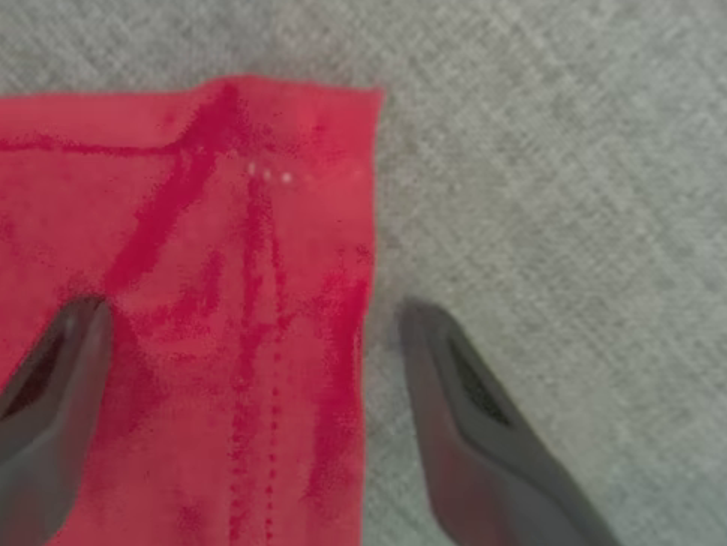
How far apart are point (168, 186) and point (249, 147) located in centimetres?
1.2

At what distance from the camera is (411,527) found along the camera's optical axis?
113mm

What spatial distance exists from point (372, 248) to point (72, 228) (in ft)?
0.132

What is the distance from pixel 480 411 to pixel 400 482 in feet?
0.090

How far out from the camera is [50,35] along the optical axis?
3.49 inches

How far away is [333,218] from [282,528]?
0.148ft

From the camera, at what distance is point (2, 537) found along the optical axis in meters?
0.067

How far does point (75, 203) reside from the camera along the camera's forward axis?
0.092 metres

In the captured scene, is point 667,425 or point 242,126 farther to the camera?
point 667,425

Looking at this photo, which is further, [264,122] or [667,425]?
[667,425]

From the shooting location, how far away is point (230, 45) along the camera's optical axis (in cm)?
9.3

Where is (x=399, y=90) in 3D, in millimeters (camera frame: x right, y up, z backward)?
(4, 24, -98)

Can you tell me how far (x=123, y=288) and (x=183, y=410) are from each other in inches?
0.75

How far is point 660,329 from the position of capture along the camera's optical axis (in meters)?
0.112

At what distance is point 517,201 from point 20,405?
69 mm

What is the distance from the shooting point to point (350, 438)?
10.6 centimetres

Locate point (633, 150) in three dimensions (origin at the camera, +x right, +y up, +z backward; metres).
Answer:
(0.035, 0.016, -0.106)

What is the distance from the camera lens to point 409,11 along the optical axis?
96 millimetres

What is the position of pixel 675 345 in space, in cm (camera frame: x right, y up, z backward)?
(4.3, -1.0, -11.3)

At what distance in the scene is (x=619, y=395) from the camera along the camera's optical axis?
0.371 feet
